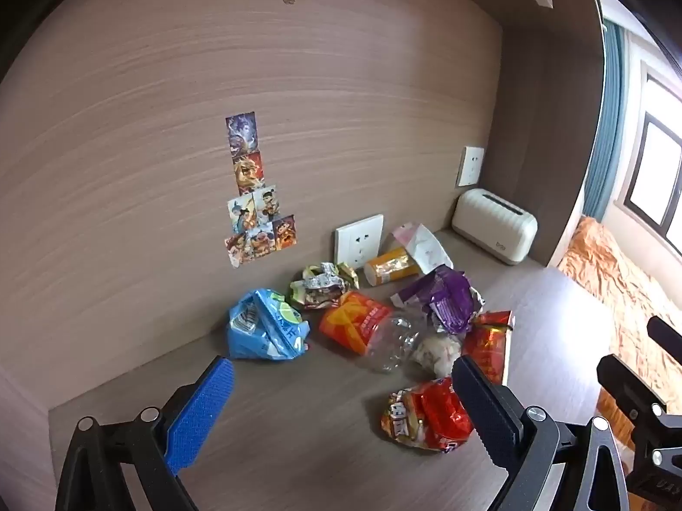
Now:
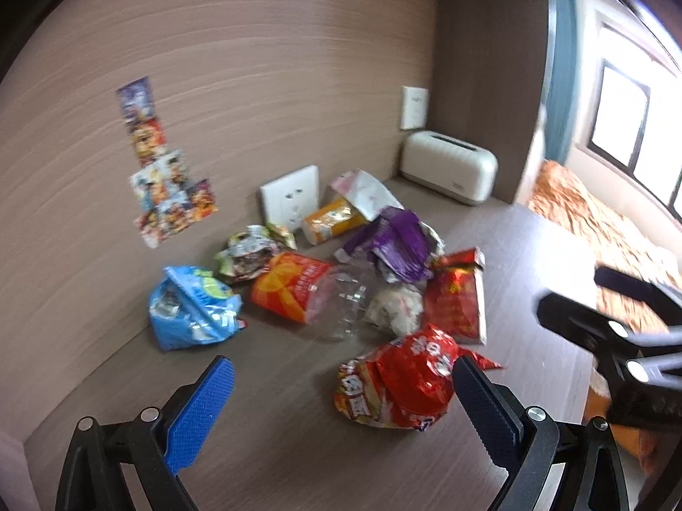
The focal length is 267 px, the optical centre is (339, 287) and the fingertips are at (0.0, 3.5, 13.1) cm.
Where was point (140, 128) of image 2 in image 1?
[243, 159]
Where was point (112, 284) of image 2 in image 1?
[189, 292]
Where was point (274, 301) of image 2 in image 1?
[340, 333]
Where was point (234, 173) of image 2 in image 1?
[316, 214]
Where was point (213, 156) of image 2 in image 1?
[301, 196]
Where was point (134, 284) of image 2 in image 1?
[208, 294]
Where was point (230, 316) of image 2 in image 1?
[301, 340]
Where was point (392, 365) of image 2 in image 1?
[433, 398]
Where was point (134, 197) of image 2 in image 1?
[228, 220]
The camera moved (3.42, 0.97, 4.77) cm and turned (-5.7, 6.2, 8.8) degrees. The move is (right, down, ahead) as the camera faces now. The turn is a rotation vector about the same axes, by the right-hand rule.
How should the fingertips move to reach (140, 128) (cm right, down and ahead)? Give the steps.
Same point in image 1: (243, 159)
Lens distortion: too large to triangulate
Depth ≈ 14.3 cm
Right of the camera ≈ -16.3 cm
Down from the camera ≈ -13.0 cm
From the fingertips = (right, down, depth) - fingertips = (-16.3, -13.0, 14.3) - (0.0, 3.5, 13.1) = (-16.3, -16.5, 1.2) cm
Between the fingers? no
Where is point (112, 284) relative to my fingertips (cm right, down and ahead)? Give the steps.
Same point in image 1: (189, 292)
Lens distortion: too large to triangulate
Depth ≈ 19.0 cm
Right of the camera ≈ -22.2 cm
Down from the camera ≈ -0.2 cm
From the fingertips = (right, down, depth) - fingertips = (-22.2, -0.2, 19.0) - (0.0, 3.5, 13.1) = (-22.2, -3.7, 5.9) cm
Between the fingers? no
